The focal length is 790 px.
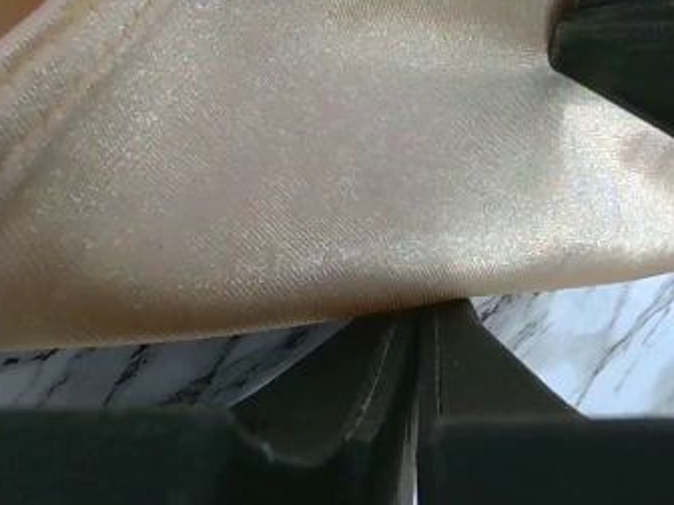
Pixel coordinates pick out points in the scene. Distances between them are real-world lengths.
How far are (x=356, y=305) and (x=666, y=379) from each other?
217 mm

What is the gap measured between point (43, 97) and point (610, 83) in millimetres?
90

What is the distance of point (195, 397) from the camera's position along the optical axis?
135 millimetres

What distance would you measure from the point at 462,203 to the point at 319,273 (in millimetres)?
31

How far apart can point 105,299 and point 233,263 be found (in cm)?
1.6

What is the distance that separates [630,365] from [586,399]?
24 millimetres

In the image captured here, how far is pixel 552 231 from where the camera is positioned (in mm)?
145

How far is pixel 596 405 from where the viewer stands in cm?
25.4

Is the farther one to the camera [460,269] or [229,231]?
[460,269]

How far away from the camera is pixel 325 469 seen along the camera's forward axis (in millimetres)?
48

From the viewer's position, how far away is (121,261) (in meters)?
0.092

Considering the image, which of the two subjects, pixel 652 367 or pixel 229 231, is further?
pixel 652 367

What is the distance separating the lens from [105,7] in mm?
81

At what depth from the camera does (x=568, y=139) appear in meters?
0.144

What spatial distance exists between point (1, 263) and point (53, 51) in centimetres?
2.2

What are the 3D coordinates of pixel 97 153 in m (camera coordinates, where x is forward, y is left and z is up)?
(0.086, 0.025, 0.011)

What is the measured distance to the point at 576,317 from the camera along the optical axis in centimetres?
21.1

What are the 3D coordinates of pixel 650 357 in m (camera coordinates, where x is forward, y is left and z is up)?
(0.268, -0.110, -0.038)

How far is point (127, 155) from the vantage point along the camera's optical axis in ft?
0.291

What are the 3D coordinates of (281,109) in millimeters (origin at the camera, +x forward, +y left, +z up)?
(102, 7, 18)

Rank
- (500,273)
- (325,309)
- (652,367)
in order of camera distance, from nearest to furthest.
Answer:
(325,309), (500,273), (652,367)

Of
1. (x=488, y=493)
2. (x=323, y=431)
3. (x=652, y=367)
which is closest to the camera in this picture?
(x=488, y=493)
